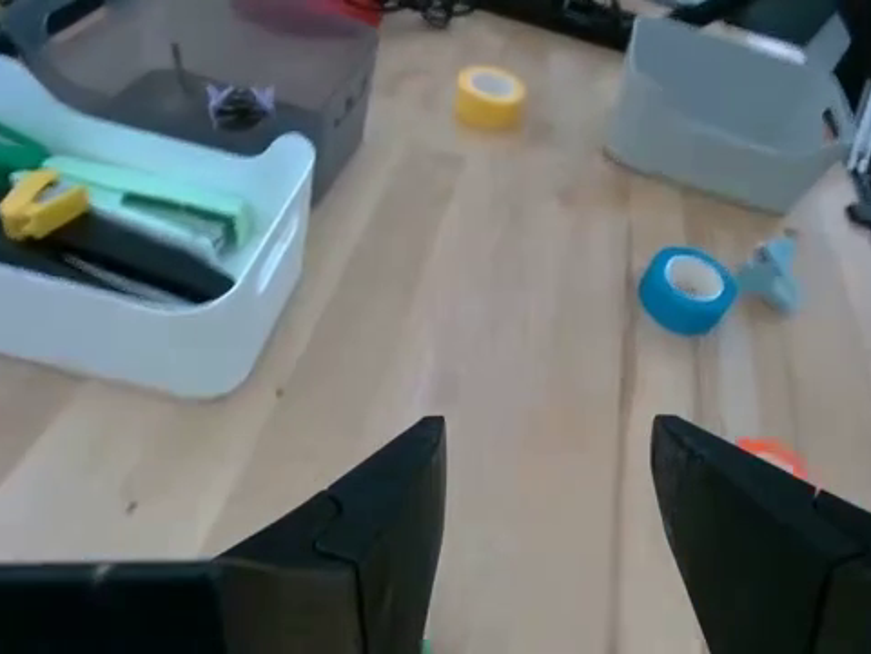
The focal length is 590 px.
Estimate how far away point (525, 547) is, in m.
0.291
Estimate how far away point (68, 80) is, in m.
0.344
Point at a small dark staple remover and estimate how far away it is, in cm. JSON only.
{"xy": [234, 104], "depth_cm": 43.6}
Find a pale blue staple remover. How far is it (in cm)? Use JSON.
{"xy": [775, 273], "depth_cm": 43.9}
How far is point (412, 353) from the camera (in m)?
0.350
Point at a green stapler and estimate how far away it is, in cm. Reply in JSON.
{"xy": [146, 200], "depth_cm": 34.1}
